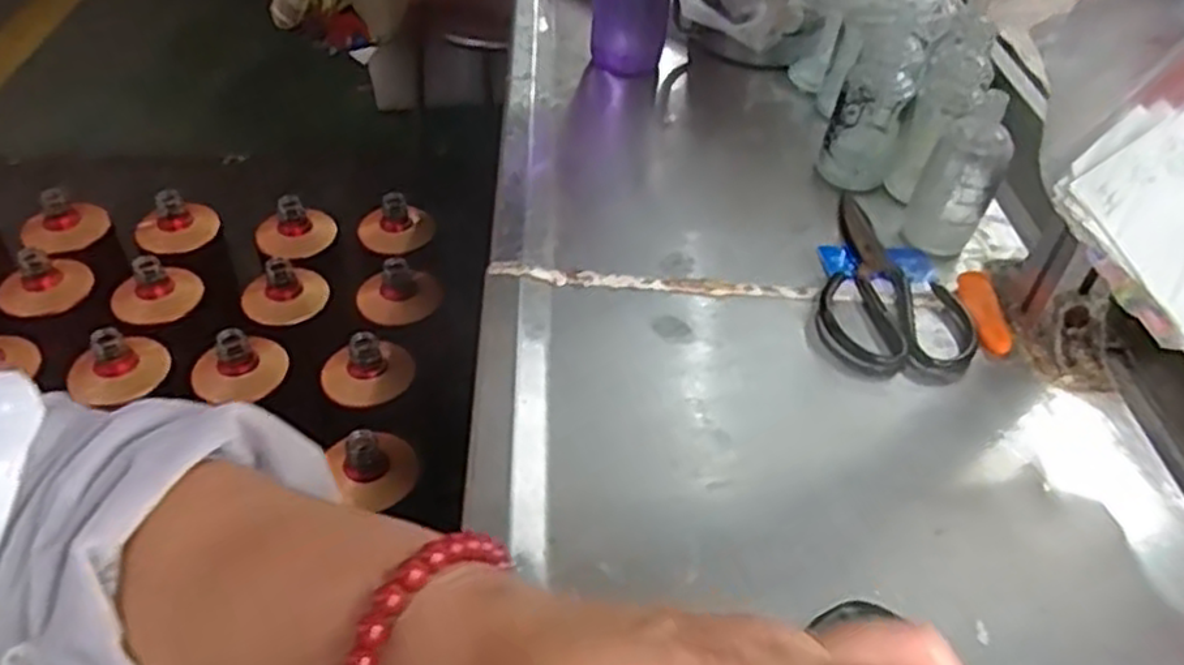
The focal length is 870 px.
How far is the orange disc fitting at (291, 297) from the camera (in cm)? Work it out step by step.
Edges: (241, 294), (330, 294)
Physical size ≈ 8.4 cm
Size in the image = 330 - 241 = 89 px
Distance = focal length · physical size / size in the image = 870 · 8.4 / 89 = 82.1 cm
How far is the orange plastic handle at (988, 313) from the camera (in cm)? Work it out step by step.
Edges: (966, 271), (1006, 356)
Physical size ≈ 6.6 cm
Size in the image = √((1006 - 966)² + (356 - 271)²) = 94 px
Distance = focal length · physical size / size in the image = 870 · 6.6 / 94 = 61.1 cm
